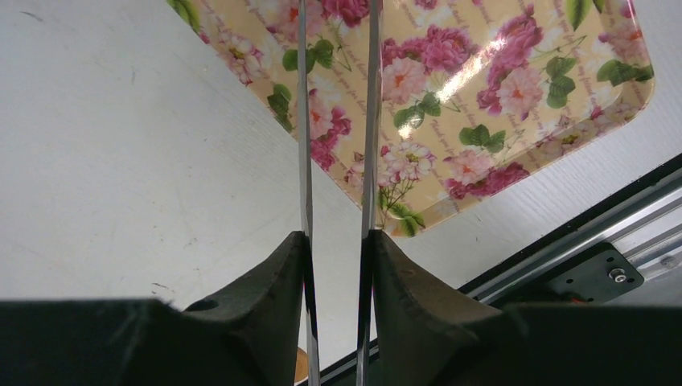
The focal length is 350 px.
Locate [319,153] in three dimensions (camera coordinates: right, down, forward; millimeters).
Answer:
(-17, -32, 268)

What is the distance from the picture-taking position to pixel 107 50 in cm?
24.4

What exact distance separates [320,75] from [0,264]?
415 mm

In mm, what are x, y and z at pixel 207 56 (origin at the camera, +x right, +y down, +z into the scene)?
(-94, -98, 243)

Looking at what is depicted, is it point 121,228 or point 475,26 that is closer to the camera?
point 475,26

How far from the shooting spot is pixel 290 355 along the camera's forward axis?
101 millimetres

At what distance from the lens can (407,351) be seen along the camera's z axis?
0.071 metres

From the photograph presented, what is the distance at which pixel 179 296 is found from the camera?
39.0 cm

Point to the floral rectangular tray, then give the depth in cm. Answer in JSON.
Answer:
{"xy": [515, 96], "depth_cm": 24.3}

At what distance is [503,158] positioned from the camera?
27.0cm

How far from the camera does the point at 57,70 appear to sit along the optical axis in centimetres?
25.4

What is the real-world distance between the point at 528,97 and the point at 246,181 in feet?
0.749

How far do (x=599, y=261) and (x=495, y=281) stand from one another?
94 mm

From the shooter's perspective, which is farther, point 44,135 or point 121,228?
point 121,228

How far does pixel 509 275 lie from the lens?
349 millimetres

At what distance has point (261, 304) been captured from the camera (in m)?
0.072

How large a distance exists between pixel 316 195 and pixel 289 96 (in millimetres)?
89
